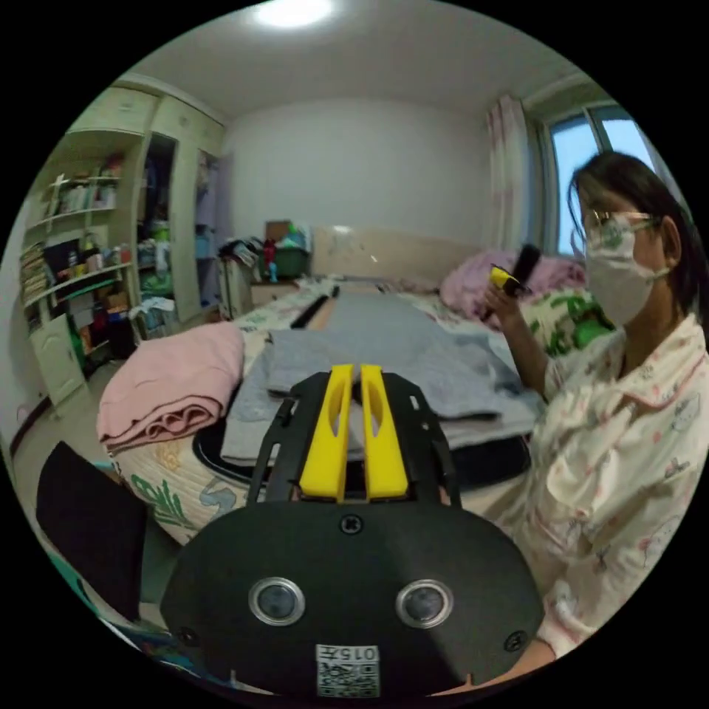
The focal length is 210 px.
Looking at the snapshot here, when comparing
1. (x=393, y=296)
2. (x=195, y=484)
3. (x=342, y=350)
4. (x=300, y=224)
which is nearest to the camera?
(x=195, y=484)

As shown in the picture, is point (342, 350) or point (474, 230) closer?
point (342, 350)

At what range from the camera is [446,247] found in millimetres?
2668

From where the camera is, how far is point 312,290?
1.993m

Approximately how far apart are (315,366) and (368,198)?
3.130 meters

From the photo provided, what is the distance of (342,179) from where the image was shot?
2.385 m

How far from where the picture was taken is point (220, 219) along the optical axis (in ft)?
8.371

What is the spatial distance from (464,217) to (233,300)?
3.655 meters

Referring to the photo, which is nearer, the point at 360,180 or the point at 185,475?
the point at 185,475

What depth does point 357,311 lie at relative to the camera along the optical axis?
1218mm

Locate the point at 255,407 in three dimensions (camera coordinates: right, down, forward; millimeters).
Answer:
(-199, 86, 368)

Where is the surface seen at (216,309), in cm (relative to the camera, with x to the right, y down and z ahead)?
(-239.9, -88.7, 297.3)

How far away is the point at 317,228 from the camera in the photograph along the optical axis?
2727 millimetres

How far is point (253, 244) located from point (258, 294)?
3.036ft

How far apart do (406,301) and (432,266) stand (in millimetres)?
1596

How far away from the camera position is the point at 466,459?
0.309 metres

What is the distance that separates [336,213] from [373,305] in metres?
2.241

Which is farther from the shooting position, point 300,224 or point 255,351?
point 300,224

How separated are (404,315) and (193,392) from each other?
112.0 centimetres

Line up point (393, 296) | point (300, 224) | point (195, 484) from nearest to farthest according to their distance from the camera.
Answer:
1. point (195, 484)
2. point (393, 296)
3. point (300, 224)

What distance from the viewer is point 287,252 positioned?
2498 mm

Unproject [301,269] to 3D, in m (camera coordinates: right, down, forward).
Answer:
(-0.809, -1.334, 2.751)

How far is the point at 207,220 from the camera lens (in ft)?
7.957
